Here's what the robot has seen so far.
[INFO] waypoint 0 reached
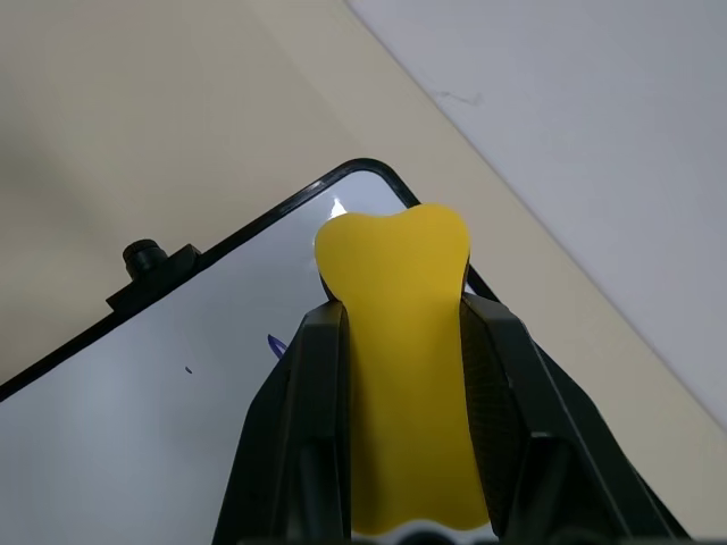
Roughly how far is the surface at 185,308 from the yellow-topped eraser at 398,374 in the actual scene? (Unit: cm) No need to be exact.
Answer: around 8cm
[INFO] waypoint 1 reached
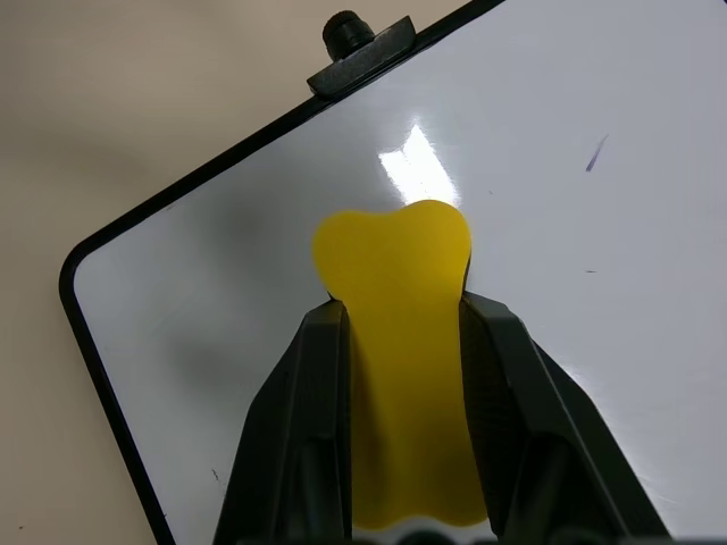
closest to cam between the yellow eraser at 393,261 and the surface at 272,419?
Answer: the surface at 272,419
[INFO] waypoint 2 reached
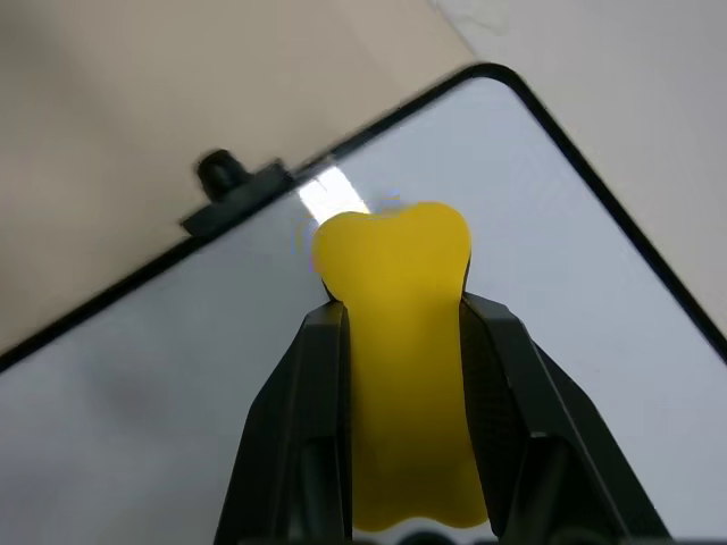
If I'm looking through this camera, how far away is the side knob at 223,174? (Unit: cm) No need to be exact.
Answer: around 12cm
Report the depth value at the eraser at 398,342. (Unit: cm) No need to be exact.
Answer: around 9cm
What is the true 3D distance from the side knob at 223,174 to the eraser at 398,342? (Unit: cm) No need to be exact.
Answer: around 7cm
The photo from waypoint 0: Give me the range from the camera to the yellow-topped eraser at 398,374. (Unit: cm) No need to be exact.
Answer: around 9cm
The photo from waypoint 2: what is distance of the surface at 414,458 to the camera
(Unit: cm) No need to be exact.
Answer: around 9cm
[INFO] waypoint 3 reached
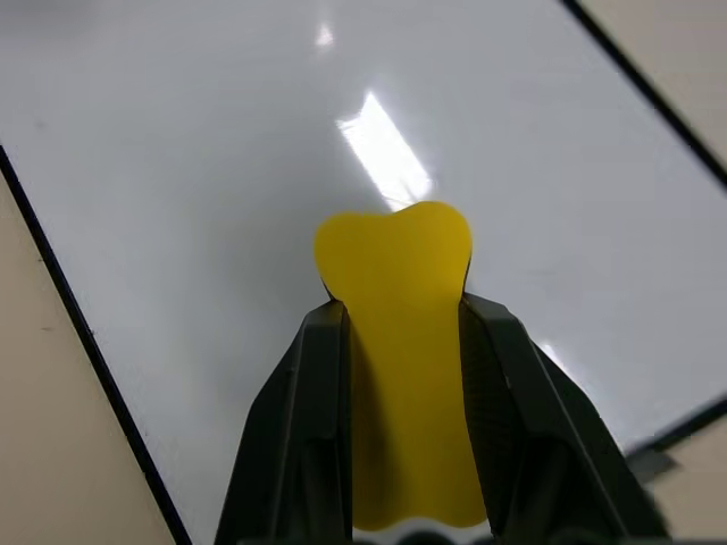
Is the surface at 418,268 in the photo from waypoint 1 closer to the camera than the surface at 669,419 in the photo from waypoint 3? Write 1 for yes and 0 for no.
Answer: 1
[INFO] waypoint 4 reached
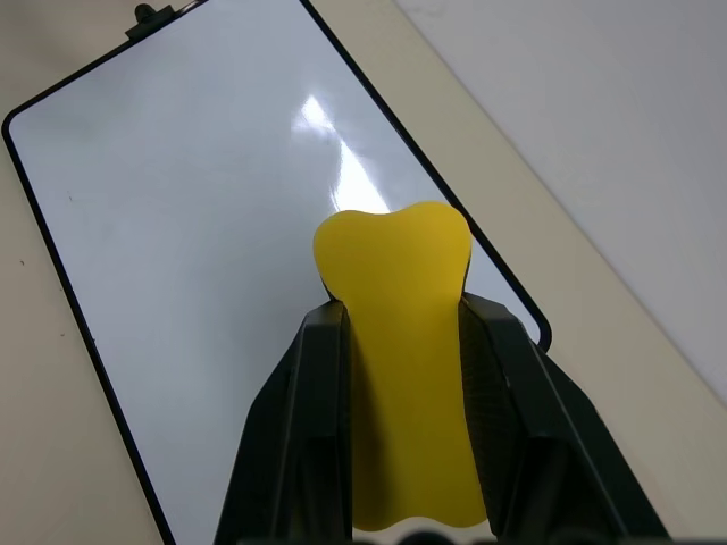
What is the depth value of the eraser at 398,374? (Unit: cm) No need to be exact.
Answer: around 9cm
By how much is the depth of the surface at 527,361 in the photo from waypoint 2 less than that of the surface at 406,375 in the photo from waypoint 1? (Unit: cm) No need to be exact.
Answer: 2cm
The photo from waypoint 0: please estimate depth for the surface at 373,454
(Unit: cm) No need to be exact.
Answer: around 9cm
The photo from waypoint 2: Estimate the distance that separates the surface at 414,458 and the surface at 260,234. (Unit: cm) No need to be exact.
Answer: around 7cm
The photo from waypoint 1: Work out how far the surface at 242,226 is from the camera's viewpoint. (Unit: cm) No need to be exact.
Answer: around 12cm
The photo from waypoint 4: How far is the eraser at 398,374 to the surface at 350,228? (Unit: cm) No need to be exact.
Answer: around 3cm
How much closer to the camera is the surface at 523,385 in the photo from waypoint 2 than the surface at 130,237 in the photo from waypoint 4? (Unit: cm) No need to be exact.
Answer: 17cm
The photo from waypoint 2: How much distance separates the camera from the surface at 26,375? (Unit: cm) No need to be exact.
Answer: around 12cm
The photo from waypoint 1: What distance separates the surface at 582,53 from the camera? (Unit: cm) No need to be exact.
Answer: around 11cm
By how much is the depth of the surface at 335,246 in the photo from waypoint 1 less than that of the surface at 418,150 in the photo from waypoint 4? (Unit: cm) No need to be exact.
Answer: 14cm
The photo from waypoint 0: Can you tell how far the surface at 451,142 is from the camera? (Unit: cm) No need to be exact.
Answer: around 20cm
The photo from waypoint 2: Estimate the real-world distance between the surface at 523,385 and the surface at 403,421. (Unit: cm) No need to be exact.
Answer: around 3cm
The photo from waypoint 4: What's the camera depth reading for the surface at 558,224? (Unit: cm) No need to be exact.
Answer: around 24cm
